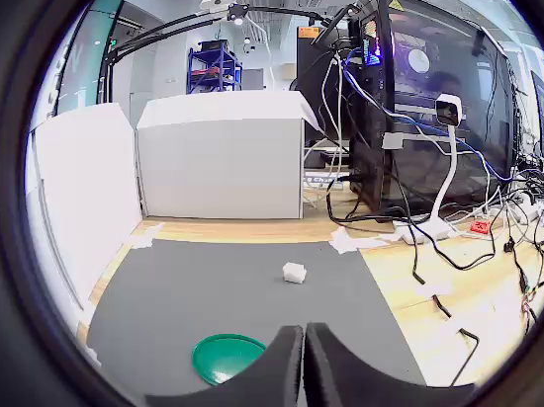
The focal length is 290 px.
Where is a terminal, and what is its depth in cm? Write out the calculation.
Pixel: (293, 273)
Edges: (282, 271), (306, 275)
Size in the image = √((306 - 282)² + (275 - 271)²) = 24 px
Physical size ≈ 3.1 cm
Depth = focal length × physical size / size in the image = 290 × 3.1 / 24 = 37.5 cm
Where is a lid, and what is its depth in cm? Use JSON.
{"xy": [225, 356], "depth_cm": 20.4}
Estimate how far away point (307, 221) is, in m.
0.538
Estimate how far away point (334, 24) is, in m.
0.477
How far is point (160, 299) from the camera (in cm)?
27.8
